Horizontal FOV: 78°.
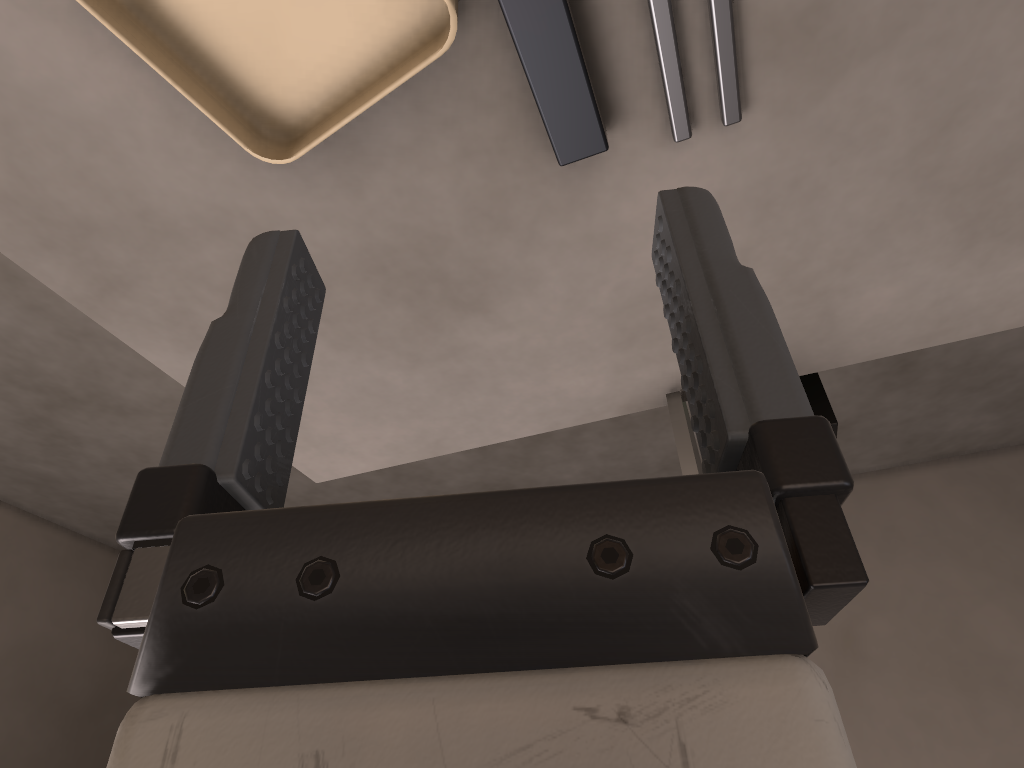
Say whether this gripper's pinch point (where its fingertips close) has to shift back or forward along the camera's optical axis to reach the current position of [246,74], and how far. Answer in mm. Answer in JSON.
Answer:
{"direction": "forward", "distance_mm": 182}

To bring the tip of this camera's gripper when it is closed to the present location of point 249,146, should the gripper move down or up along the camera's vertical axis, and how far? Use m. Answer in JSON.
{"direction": "up", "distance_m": 0.092}

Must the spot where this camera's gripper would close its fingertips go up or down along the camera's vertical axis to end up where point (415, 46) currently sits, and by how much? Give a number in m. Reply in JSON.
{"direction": "up", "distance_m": 0.131}

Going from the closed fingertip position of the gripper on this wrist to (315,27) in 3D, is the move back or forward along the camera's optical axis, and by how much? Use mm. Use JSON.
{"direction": "forward", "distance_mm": 165}

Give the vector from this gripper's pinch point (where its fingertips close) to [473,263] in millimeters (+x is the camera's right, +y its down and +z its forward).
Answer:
(-19, -51, 289)

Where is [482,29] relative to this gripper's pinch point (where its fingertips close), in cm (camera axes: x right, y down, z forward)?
(-0.8, -13.9, 17.1)

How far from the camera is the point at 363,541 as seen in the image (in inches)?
2.76

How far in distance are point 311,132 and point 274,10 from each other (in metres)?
0.055

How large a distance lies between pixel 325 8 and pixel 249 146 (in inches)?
3.03

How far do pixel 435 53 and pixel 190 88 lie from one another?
11.9 centimetres

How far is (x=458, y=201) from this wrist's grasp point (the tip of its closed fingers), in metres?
0.263

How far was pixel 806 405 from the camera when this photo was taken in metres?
0.087

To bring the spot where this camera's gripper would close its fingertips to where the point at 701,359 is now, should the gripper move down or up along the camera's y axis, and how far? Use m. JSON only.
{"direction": "down", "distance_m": 0.025}

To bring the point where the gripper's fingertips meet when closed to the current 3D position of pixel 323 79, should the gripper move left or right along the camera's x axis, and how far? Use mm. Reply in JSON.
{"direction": "left", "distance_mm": 87}

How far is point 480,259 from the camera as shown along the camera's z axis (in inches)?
16.29

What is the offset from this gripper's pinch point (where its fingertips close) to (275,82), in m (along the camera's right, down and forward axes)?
(-0.111, -0.121, 0.185)

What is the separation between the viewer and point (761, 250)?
415 mm

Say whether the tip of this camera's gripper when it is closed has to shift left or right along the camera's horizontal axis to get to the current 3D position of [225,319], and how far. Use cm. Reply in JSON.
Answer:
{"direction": "left", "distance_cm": 4.3}

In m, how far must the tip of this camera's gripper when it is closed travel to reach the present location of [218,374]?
0.056

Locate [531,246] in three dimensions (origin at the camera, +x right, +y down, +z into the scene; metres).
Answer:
(0.013, -0.089, 0.406)
